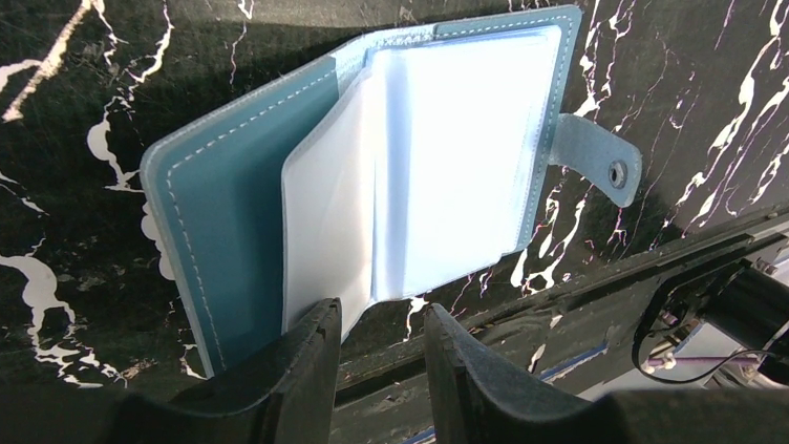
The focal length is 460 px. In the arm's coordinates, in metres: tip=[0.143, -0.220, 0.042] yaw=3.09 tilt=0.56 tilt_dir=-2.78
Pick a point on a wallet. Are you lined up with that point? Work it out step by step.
Wallet: at (347, 189)
Going straight down, the gripper lands at: (352, 275)
Error right in the picture: about 0.000 m
Error up in the picture: about 0.035 m
Picture right, in the arm's axes = (cos(yaw), sin(yaw)) = (cos(3.09), sin(3.09)) = (-0.999, 0.052)
Picture up, in the arm's axes = (-sin(yaw), cos(yaw)) = (-0.052, -0.999)
Move = error right * picture right + error up * picture up = 0.000 * (-0.999, 0.052) + 0.035 * (-0.052, -0.999) = (-0.002, -0.035) m
Target = tip + move = (0.143, -0.220) + (-0.002, -0.035) = (0.141, -0.255) m
Distance to move = sqrt((-0.002)^2 + (-0.035)^2) = 0.035 m
Lined up (within 0.02 m)? 0.035 >= 0.02, so no
